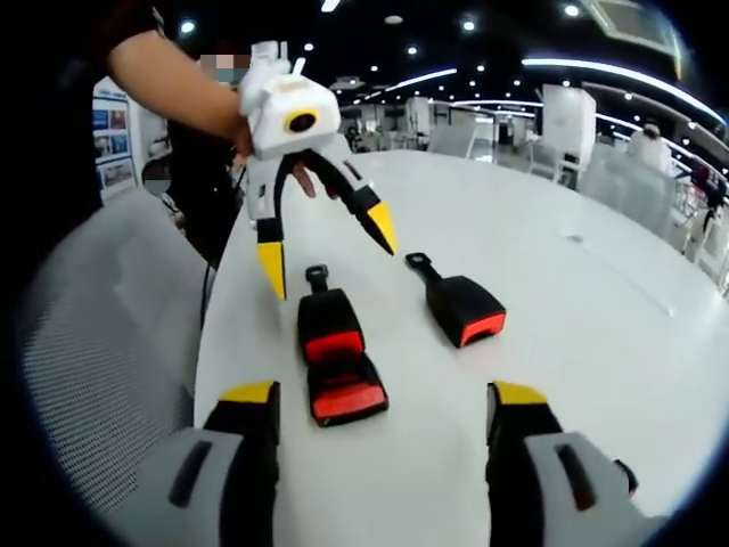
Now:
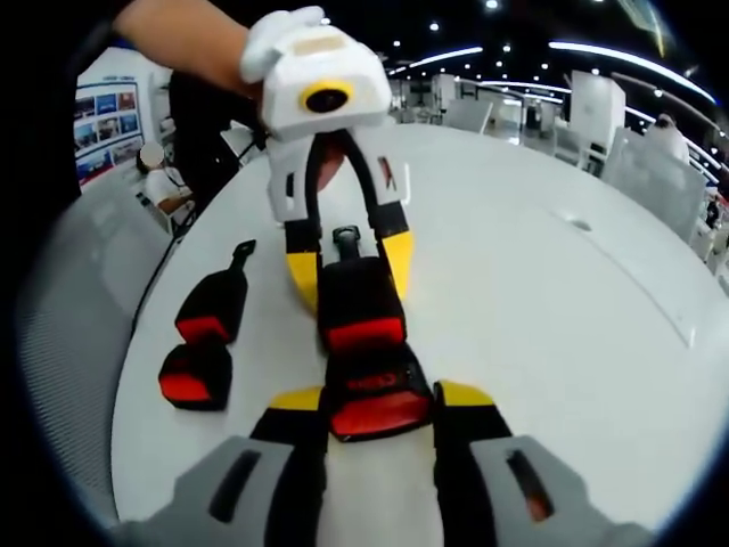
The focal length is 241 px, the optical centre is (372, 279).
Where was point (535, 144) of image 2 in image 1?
[509, 159]
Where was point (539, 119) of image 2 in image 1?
[511, 134]
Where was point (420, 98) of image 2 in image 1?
[395, 122]
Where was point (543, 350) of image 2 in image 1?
[573, 325]
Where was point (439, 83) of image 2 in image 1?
[413, 106]
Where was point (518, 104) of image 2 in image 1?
[490, 121]
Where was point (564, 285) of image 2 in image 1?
[573, 284]
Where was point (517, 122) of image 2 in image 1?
[490, 139]
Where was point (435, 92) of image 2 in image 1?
[410, 116]
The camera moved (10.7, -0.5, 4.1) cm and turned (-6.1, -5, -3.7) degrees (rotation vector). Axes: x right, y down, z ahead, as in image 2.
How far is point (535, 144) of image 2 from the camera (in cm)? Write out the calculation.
In image 1: (509, 159)
Lens distortion: too large to triangulate
Depth by eye ≈ 370.0 cm
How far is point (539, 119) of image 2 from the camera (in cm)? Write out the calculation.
In image 1: (511, 134)
Lens distortion: too large to triangulate
Depth by eye ≈ 362.5 cm
